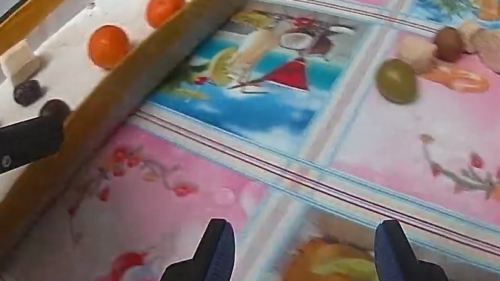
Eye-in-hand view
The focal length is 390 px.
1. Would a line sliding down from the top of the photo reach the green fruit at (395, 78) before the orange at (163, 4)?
no
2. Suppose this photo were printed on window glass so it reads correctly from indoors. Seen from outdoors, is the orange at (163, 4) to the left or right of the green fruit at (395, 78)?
right
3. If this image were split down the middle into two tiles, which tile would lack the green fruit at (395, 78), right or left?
left
